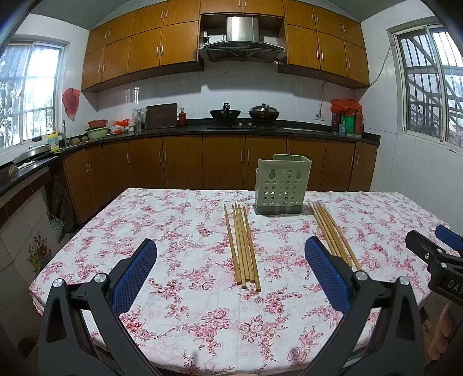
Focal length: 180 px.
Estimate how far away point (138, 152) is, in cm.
156.5
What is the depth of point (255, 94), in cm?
188.5
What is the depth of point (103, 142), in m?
1.510
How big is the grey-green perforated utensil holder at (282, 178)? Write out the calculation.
True size ≈ 15.7 cm
Edges: (281, 213), (284, 154)
Apparent size = √((284 − 281)² + (213 − 154)²) = 59 px
